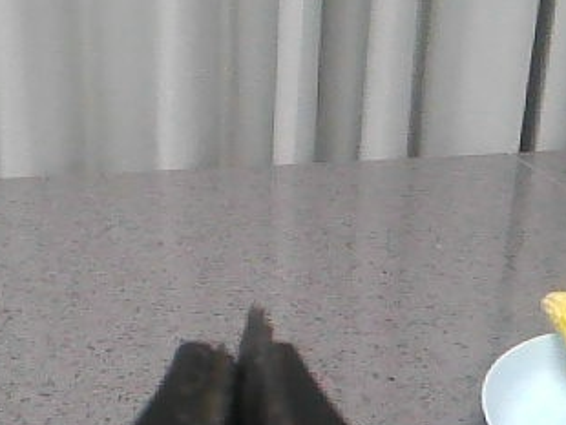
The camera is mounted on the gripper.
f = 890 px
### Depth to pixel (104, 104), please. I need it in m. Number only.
0.776

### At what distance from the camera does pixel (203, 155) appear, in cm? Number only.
80.1

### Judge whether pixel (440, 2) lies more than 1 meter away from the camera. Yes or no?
No.

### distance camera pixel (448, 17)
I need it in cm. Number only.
83.3

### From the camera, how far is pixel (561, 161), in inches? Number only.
32.8

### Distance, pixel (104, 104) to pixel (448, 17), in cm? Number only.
32.5

